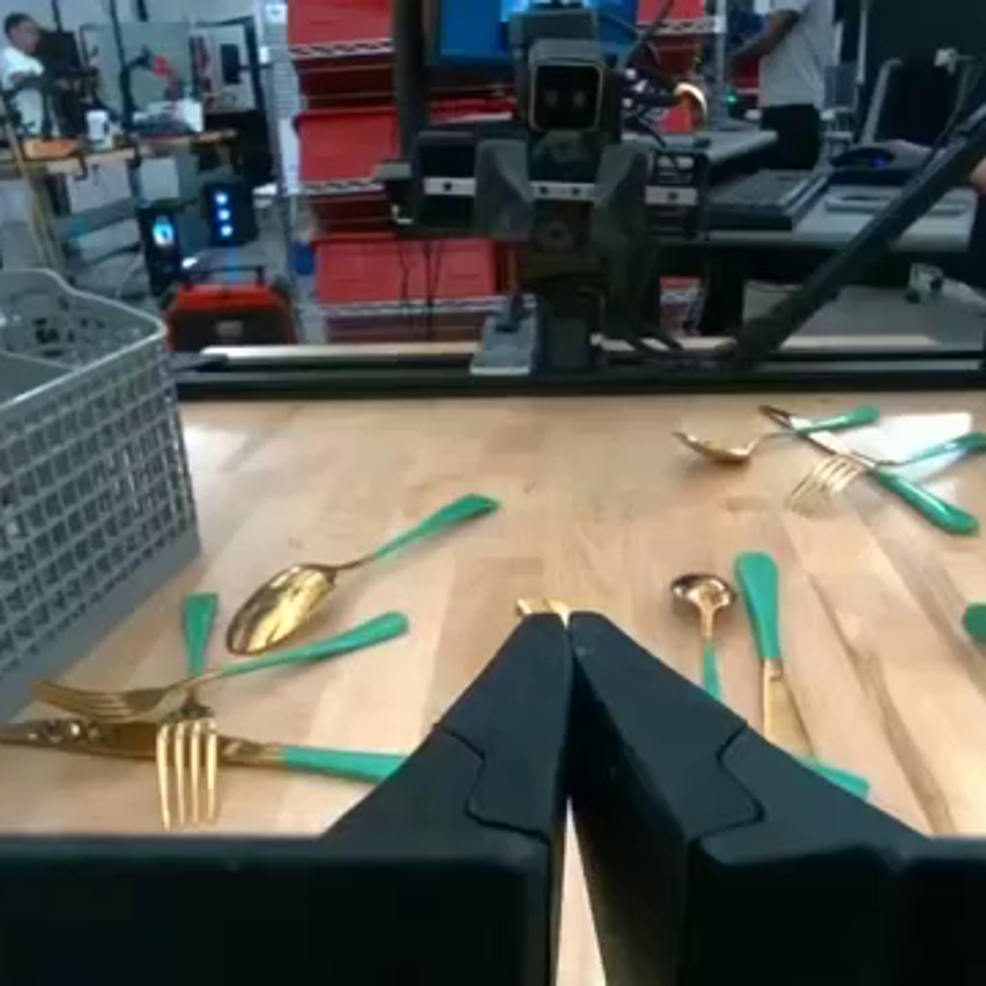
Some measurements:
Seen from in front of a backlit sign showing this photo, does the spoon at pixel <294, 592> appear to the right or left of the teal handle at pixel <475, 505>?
Left.
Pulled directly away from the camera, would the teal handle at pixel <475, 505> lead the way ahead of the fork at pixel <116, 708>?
Yes.
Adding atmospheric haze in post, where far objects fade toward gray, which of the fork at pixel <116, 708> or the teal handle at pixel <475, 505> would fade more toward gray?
The teal handle.
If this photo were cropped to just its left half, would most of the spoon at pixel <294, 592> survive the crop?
Yes.
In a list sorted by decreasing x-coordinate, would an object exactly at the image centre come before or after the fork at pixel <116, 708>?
Before.
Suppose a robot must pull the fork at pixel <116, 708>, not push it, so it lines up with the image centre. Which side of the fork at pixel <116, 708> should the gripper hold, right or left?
Right.
